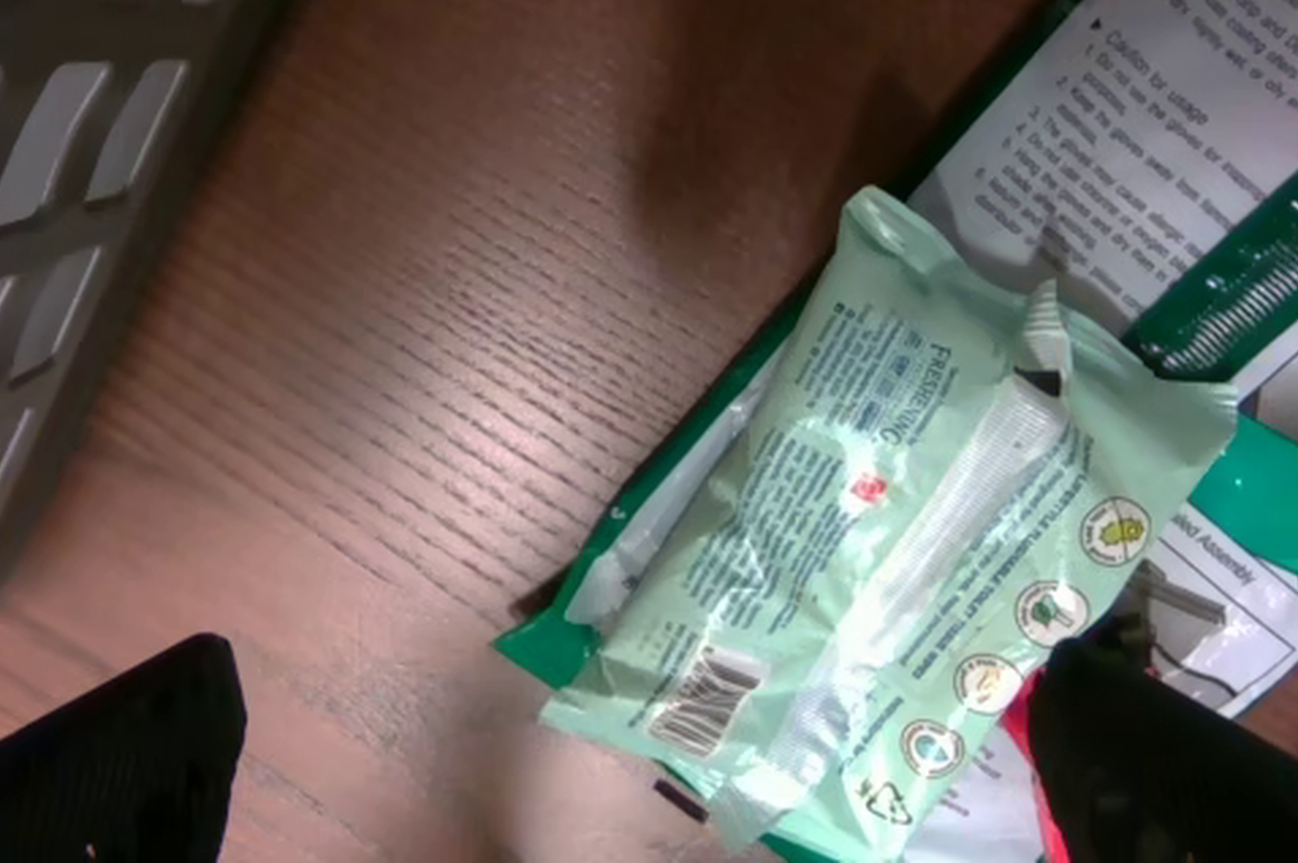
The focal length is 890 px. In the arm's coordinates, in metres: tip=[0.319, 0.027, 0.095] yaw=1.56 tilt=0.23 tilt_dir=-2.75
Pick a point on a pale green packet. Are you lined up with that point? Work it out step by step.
Pale green packet: at (921, 538)
Going straight down, the gripper lands at: (667, 408)
Gap right in the image ~ 0.050 m
Gap up in the image ~ -0.013 m
Image right, in the arm's axes = (cos(yaw), sin(yaw)) = (cos(1.56), sin(1.56)) = (0.011, 1.000)
Image up, in the arm's axes = (-sin(yaw), cos(yaw)) = (-1.000, 0.011)
Move = gap right * image right + gap up * image up = 0.050 * (0.011, 1.000) + (-0.013) * (-1.000, 0.011) = (0.014, 0.050) m
New position = tip + move = (0.319, 0.027) + (0.014, 0.050) = (0.333, 0.077) m
Distance to move = sqrt(0.014**2 + 0.050**2) = 0.052 m
Lined up (within 0.02 m)? 0.052 >= 0.02, so no
